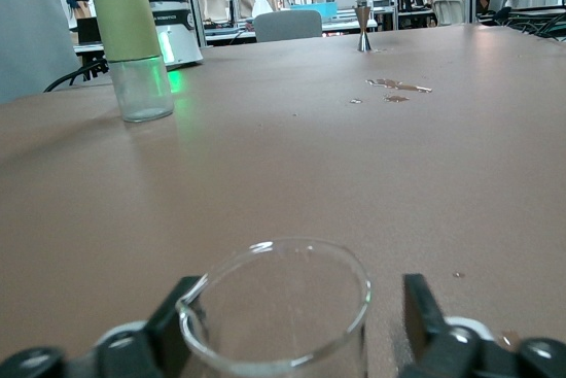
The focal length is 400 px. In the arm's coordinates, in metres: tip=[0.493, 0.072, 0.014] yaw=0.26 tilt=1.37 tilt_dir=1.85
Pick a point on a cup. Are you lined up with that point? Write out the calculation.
Cup: pixel (277, 316)
Spot straight below the gripper: (306, 299)
Error right in the image ≈ -0.011 m
Error up in the image ≈ -0.010 m
Image right, in the arm's axes = (cos(yaw), sin(yaw)) = (cos(0.26), sin(0.26)) = (0.966, 0.257)
Image up, in the arm's axes = (-sin(yaw), cos(yaw)) = (-0.257, 0.966)
Move = error right × image right + error up × image up = -0.011 × (0.966, 0.257) + (-0.010) × (-0.257, 0.966) = (-0.008, -0.012) m
Target = tip + move = (0.493, 0.072) + (-0.008, -0.012) = (0.485, 0.060) m
Distance to move = √((-0.008)² + (-0.012)²) = 0.014 m
Lined up (within 0.02 m)? 0.014 < 0.02, so yes
